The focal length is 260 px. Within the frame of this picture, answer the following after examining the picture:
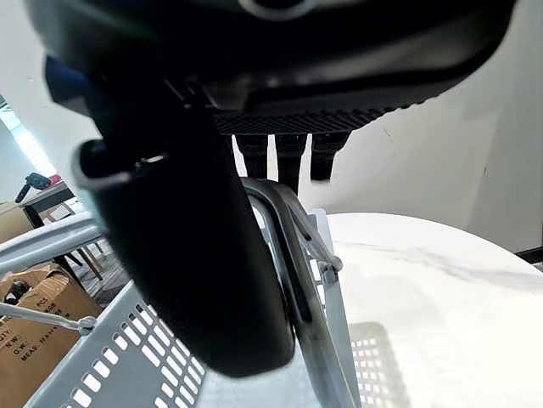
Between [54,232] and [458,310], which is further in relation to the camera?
[458,310]

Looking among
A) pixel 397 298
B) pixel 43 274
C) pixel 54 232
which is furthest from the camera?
pixel 43 274

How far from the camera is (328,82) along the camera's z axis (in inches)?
2.44

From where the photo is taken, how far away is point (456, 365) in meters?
0.278

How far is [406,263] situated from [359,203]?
0.987 feet

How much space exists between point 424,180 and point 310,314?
0.717 m

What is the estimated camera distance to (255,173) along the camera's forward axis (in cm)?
14.3

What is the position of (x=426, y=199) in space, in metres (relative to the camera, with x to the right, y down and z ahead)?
(0.420, -0.032, 0.697)

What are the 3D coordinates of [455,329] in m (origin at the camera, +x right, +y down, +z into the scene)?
(0.222, 0.142, 0.309)

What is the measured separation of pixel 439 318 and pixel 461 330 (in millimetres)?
26

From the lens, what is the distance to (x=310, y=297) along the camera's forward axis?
0.084m

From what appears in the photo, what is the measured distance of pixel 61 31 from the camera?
4.4 centimetres

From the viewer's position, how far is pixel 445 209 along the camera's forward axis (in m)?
0.707

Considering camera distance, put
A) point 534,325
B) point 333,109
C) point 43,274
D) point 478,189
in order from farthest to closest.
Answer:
point 43,274 → point 478,189 → point 534,325 → point 333,109

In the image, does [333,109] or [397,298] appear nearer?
[333,109]

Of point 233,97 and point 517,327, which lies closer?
point 233,97

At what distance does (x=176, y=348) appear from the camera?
0.328 metres

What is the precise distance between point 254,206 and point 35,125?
0.856 metres

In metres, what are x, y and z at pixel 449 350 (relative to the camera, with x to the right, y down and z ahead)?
(0.204, 0.159, 0.293)

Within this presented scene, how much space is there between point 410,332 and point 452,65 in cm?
35.4

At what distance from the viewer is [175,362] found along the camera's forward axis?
319 millimetres

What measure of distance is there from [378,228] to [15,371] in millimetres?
1306

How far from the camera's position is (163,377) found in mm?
297
